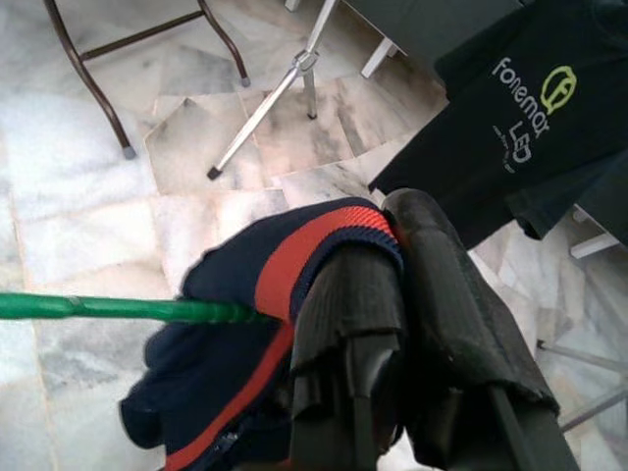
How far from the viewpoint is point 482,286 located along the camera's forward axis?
0.067 metres

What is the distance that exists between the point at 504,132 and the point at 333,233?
2.615 ft

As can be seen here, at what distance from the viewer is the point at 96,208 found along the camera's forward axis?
0.890 m

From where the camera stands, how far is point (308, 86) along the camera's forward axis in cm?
111.1

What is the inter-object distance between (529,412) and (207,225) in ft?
3.152

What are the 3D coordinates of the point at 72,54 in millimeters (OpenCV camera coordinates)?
(-531, -391, 866)

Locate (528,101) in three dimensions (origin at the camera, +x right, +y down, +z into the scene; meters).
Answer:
(0.388, -0.238, 0.716)

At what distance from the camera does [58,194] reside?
0.871 m

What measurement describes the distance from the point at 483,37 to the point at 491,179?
0.297 meters

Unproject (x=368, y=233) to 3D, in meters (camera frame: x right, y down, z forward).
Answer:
(0.009, 0.000, 0.066)

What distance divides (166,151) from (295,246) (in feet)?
3.417

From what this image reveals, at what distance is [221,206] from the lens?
3.345 ft

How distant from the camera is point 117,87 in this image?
3.432 feet

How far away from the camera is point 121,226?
89.4 cm

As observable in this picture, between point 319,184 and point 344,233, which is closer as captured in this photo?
point 344,233

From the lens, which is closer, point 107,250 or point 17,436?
point 17,436

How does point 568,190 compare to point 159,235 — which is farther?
point 159,235

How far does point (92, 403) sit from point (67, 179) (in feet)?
1.600

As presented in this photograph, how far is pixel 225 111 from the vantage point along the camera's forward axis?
117.2 centimetres

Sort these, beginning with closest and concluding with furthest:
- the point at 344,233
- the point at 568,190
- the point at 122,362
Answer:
the point at 344,233 < the point at 568,190 < the point at 122,362

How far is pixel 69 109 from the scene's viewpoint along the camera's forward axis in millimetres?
967

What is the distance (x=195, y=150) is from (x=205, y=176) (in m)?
0.082

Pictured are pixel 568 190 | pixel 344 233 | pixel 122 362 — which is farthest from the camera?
pixel 122 362
